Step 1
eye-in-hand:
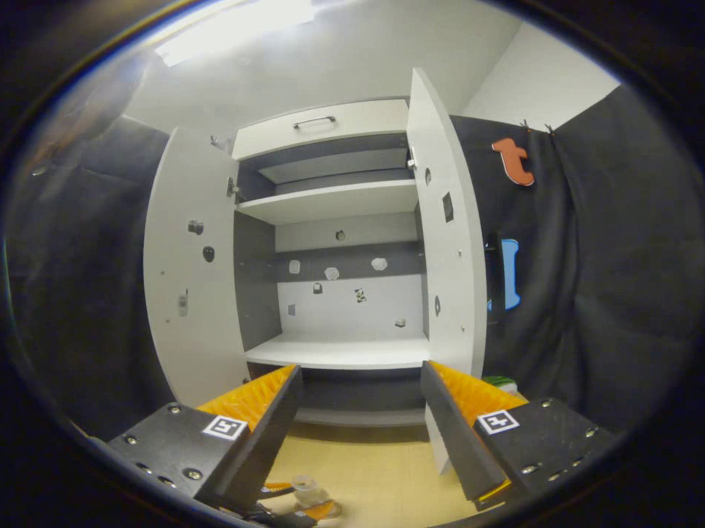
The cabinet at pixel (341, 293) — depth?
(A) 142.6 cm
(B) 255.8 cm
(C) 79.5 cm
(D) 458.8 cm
C
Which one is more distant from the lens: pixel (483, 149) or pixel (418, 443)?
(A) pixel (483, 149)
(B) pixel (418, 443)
A
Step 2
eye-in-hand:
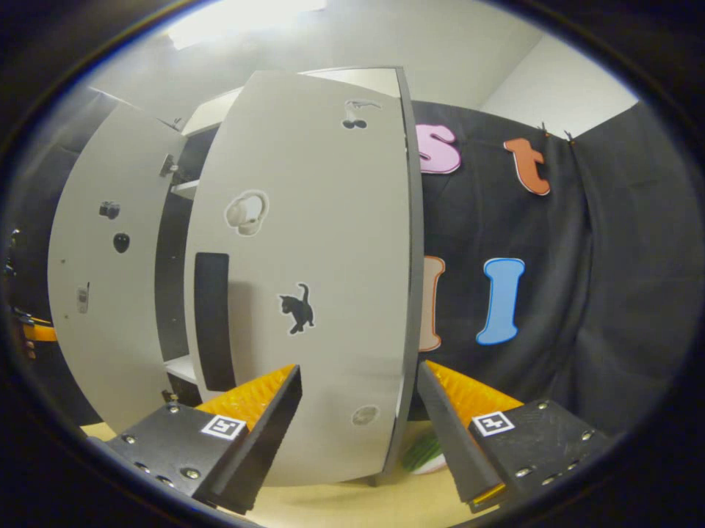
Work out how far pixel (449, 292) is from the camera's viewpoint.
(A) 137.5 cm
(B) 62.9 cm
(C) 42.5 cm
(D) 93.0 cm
B
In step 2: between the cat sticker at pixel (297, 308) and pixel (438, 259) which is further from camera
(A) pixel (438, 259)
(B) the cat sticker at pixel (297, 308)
A
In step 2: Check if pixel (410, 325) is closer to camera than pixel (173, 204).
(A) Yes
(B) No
A
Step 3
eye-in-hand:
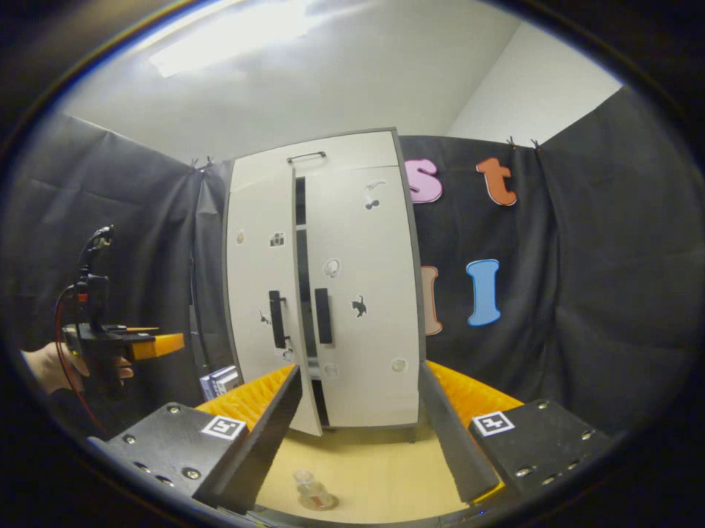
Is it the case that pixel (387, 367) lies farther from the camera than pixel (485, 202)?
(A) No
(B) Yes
A
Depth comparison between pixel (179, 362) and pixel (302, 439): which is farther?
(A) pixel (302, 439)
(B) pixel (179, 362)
B
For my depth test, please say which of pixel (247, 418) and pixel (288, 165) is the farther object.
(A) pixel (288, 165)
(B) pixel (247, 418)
A
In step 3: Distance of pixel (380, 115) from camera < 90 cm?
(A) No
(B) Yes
A
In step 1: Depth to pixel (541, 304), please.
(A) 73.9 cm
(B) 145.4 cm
A
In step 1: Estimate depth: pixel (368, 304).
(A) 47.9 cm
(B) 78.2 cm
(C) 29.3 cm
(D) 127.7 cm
B
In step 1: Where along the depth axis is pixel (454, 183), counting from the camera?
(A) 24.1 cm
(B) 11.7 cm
A
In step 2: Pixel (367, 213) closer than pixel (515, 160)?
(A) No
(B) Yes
B
